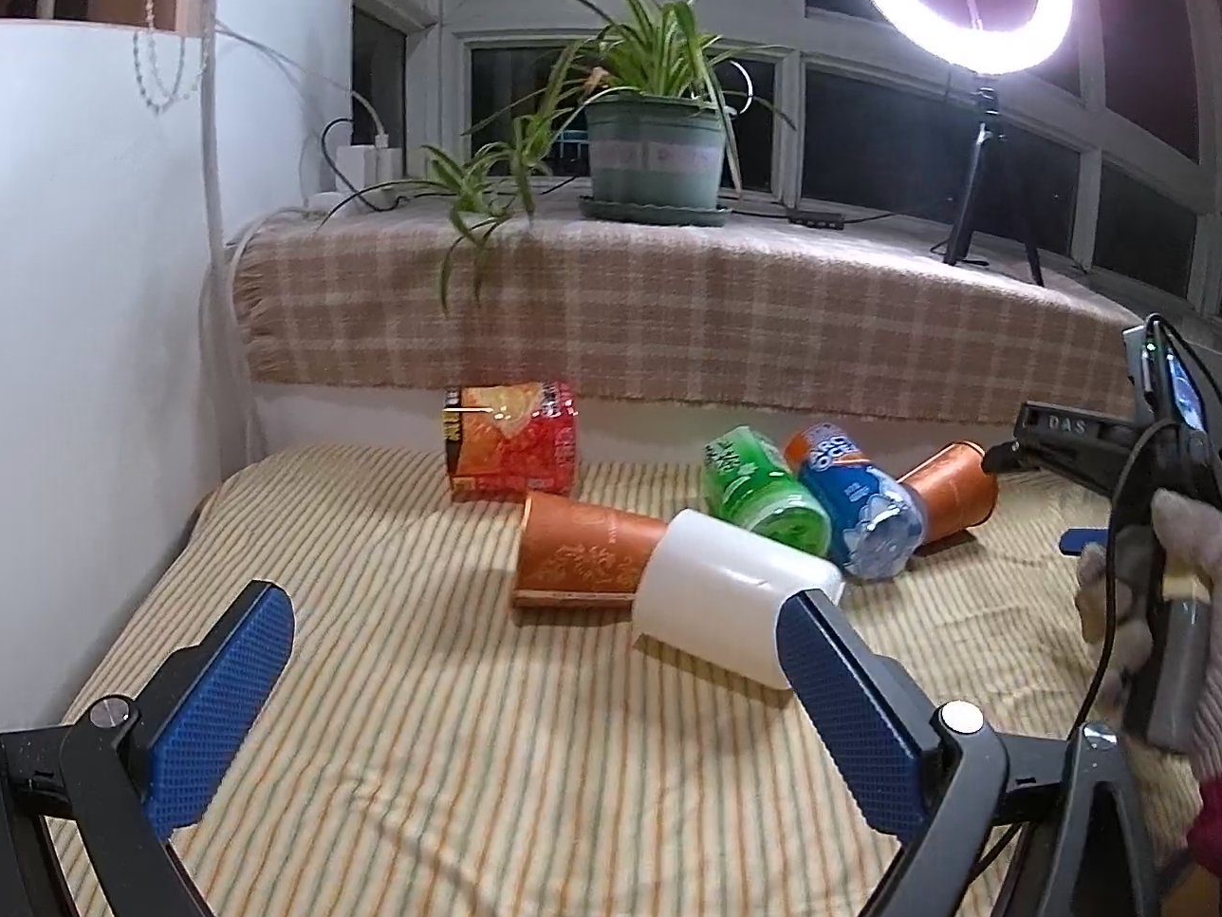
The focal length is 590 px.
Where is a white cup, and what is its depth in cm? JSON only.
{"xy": [727, 598], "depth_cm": 26.1}
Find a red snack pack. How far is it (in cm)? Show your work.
Pixel: (513, 441)
Edge pixels: (444, 446), (576, 439)
Size in pixels = √((576 - 444)² + (446 - 439)²) = 132 px
Actual size ≈ 9.4 cm
Distance = focal length × actual size / size in pixels = 590 × 9.4 / 132 = 42.0 cm
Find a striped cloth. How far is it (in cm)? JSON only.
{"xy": [490, 735], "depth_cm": 25.2}
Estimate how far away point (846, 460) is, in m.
0.374
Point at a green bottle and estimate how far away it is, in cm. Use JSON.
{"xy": [759, 483], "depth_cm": 34.8}
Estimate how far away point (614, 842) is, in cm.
19.8
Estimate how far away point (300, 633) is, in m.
0.309
